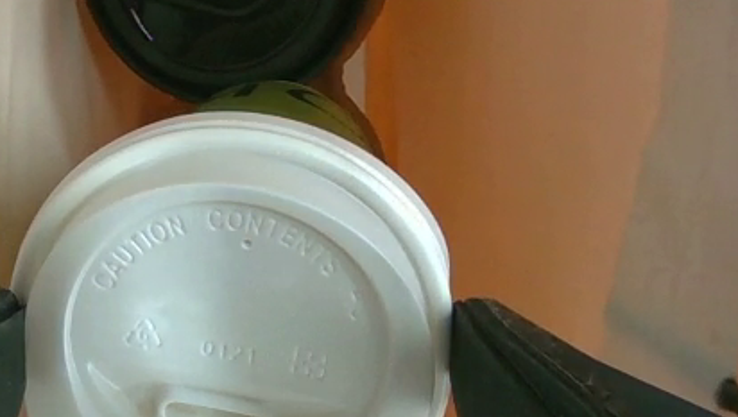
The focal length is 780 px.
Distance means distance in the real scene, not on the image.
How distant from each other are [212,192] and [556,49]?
0.371ft

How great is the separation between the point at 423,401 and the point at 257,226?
4.4cm

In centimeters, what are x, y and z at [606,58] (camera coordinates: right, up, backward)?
(5.6, 3.6, -19.6)

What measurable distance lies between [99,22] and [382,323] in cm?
11.3

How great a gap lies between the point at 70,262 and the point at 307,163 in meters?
0.04

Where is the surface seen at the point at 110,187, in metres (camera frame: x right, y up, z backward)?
(-0.045, 0.004, -0.129)

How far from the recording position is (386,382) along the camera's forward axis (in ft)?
0.46

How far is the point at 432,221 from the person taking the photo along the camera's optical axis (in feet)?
0.47

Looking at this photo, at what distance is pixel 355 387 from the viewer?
14.2 cm

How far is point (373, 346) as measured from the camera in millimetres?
140

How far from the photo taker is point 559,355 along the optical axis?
10.9cm

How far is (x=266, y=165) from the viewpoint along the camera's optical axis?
131 millimetres

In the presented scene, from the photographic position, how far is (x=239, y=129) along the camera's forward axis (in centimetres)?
13.1

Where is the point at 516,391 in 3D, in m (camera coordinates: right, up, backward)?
(0.020, -0.026, -0.114)

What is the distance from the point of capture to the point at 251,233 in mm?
133

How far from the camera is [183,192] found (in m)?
0.13
